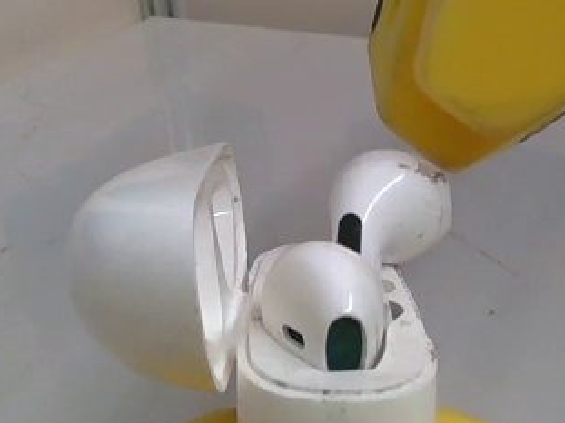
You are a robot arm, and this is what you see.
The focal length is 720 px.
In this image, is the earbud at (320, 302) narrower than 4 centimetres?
Yes.
